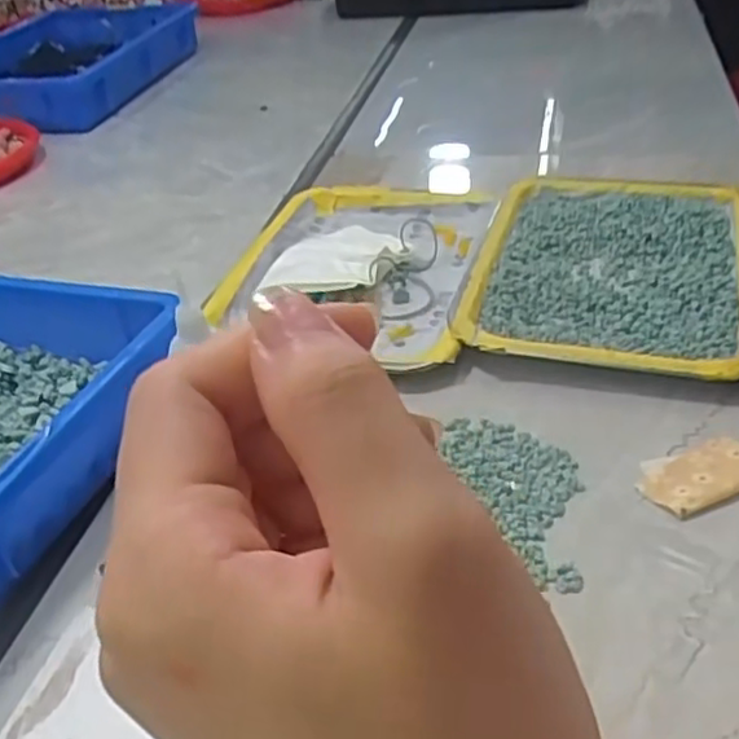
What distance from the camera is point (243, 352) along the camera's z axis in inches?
5.38

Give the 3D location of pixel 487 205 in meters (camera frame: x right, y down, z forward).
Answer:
(0.100, -0.140, 0.696)

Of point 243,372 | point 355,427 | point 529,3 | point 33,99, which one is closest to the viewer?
point 355,427

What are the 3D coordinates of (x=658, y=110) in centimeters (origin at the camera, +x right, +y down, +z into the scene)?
(32.2, -28.8, 91.6)

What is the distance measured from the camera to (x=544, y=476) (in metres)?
0.43

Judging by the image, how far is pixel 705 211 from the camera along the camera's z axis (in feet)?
2.16

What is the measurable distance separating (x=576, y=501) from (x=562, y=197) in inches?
14.05

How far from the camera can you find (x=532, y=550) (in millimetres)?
389

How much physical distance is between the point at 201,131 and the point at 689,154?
0.56 metres

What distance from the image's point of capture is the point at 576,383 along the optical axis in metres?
0.49

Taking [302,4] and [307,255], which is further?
[302,4]

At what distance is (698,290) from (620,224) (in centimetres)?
12.5

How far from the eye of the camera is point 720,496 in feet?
1.34

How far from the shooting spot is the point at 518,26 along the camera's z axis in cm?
149.8

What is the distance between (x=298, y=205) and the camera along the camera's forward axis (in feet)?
2.38

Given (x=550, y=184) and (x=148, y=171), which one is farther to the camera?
(x=148, y=171)

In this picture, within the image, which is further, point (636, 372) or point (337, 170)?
point (337, 170)

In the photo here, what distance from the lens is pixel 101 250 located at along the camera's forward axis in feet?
2.35

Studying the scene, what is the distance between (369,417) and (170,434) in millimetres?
32

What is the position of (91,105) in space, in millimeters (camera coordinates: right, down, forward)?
(-353, -335, 1038)

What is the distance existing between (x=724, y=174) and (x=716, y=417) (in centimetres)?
51.0

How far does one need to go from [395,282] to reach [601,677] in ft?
1.13

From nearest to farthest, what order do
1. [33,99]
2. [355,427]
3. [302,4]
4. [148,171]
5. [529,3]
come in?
1. [355,427]
2. [148,171]
3. [33,99]
4. [529,3]
5. [302,4]
